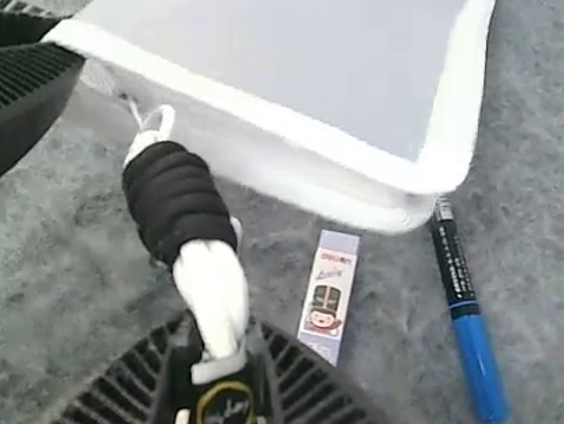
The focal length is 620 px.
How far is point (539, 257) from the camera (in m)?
0.266
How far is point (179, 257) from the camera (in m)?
0.122
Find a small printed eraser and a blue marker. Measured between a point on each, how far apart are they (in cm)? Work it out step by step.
Small printed eraser: at (328, 292), depth: about 23.7 cm
Blue marker: at (467, 325), depth: about 24.0 cm
Gap in the image plane: about 5.5 cm
Depth gap = 24.0 - 23.7 = 0.3 cm
Straight-line distance = sqrt(gap in the image plane^2 + depth gap^2) = sqrt(5.5^2 + 0.3^2) = 5.5 cm
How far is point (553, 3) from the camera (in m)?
0.328
